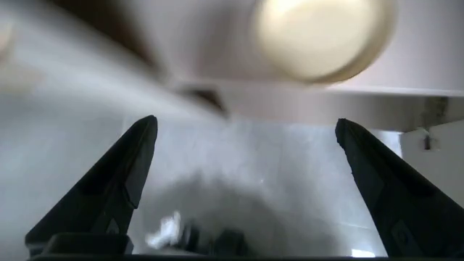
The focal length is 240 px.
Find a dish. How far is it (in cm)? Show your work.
Position in the image: (320, 36)
Opposite edges: (256, 42), (387, 42)
Size in the image = 387 - 256 = 131 px
Actual size ≈ 14.4 cm
Depth = focal length * actual size / size in the image = 240 * 14.4 / 131 = 26.4 cm
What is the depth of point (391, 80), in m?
0.248
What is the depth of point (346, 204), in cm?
61.2
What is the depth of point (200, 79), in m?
0.311
